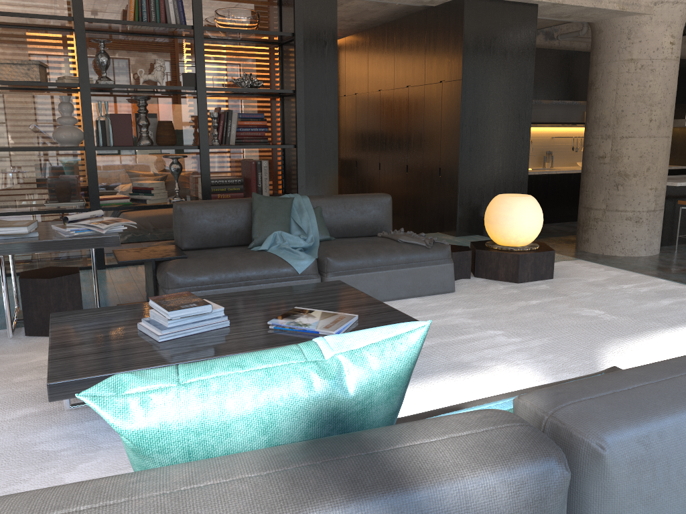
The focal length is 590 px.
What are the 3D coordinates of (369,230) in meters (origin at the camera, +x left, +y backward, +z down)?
(-0.20, -4.56, -0.20)

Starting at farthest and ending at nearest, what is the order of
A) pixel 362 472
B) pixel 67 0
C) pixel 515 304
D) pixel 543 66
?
pixel 543 66
pixel 67 0
pixel 515 304
pixel 362 472

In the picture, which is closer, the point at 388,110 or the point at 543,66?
the point at 388,110

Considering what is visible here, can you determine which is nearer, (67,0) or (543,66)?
(67,0)

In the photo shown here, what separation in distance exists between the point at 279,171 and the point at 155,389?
555cm

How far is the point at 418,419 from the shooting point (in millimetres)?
1621

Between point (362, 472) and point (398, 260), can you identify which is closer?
point (362, 472)

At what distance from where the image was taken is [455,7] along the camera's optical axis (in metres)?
6.39

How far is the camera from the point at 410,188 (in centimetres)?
753

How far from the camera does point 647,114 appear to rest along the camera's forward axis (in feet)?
24.6

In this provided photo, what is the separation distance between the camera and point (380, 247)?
4.10m

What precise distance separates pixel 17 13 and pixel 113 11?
961 mm

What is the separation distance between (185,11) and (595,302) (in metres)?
4.45

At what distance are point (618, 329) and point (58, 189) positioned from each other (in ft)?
15.0

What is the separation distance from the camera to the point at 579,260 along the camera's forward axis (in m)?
5.44

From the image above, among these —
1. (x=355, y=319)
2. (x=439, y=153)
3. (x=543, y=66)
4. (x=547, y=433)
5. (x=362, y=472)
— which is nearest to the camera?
(x=362, y=472)

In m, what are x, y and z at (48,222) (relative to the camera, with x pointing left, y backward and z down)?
(1.96, -3.95, -0.23)

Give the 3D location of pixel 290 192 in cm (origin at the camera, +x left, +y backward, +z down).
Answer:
(55, -621, -68)

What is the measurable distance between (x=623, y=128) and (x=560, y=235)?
2.30 meters

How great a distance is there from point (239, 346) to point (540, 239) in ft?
25.3

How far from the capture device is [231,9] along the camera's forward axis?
5.43m

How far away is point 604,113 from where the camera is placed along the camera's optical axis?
7.74 meters

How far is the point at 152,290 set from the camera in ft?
12.4
